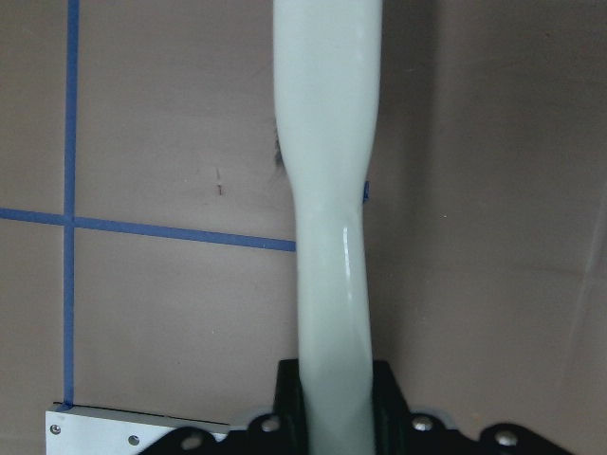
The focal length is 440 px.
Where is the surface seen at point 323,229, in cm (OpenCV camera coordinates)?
(0.6, 0.0, 14.4)

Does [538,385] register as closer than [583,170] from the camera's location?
No

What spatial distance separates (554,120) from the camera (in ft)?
1.232

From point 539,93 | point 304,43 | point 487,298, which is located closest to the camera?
point 304,43

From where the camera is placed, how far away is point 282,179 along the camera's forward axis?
396mm

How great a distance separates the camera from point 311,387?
13.9 cm

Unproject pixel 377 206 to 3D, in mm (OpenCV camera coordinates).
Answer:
(64, -21, 396)

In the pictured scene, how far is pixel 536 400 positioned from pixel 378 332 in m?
0.165

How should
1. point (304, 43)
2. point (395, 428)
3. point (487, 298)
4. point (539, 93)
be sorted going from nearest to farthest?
point (395, 428), point (304, 43), point (539, 93), point (487, 298)

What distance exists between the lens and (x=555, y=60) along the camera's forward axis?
36.7cm

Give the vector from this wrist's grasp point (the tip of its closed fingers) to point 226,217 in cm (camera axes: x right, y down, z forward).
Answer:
(-8.6, -6.8, 24.5)

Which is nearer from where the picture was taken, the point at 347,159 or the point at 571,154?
the point at 347,159

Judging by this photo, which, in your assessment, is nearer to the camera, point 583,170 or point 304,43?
point 304,43

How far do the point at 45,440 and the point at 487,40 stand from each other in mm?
561

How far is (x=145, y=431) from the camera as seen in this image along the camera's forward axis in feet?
1.423

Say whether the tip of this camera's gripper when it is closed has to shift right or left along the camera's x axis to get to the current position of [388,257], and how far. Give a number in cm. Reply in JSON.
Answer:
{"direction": "right", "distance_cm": 6.3}

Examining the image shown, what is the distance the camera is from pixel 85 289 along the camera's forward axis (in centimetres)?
42.4

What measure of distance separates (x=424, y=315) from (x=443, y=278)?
3.9 cm

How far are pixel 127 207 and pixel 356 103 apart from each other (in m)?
0.319

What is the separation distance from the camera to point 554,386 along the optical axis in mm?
416

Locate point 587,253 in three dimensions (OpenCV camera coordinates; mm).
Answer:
(253, 22, 394)

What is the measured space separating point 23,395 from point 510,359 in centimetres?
48.5

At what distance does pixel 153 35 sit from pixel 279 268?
0.233 meters

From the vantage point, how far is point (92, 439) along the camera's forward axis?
438 millimetres

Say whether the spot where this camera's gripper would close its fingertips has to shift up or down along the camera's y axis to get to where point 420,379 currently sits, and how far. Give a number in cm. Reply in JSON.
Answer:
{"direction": "down", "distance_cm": 8.7}

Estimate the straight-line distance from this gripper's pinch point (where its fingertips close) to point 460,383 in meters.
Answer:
0.307

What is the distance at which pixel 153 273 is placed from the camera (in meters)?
0.418
